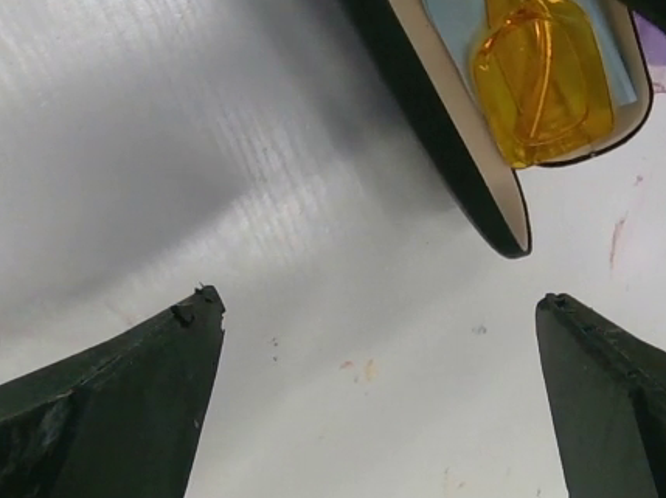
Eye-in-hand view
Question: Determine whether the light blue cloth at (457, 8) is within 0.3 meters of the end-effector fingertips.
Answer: Yes.

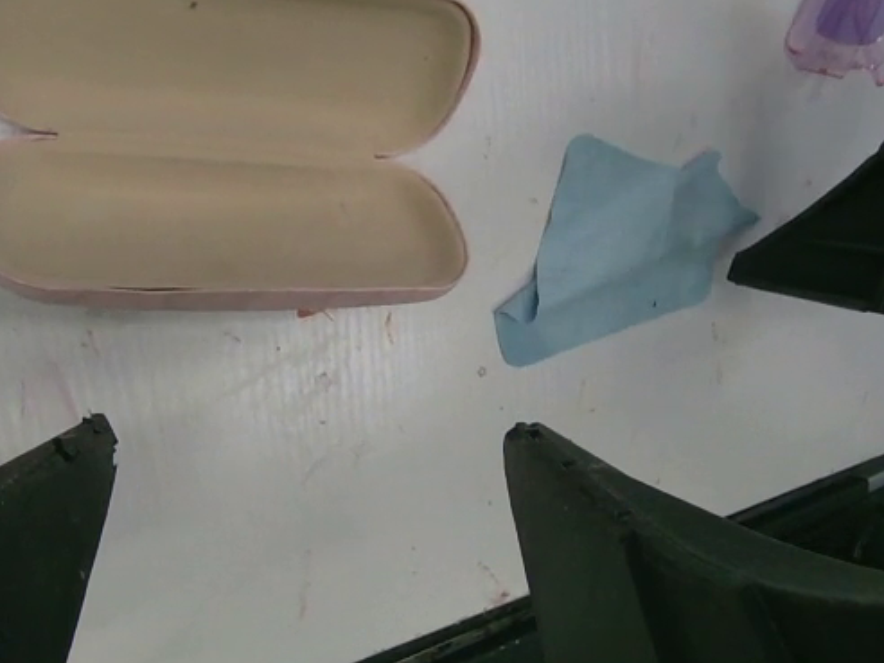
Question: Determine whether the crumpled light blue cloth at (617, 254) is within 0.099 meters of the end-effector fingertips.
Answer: No.

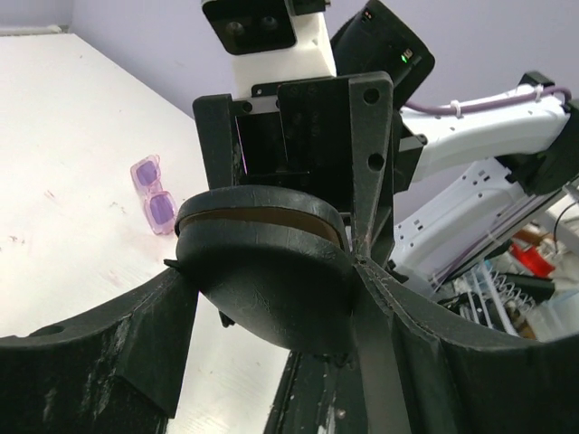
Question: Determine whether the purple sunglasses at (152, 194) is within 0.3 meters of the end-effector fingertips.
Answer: No.

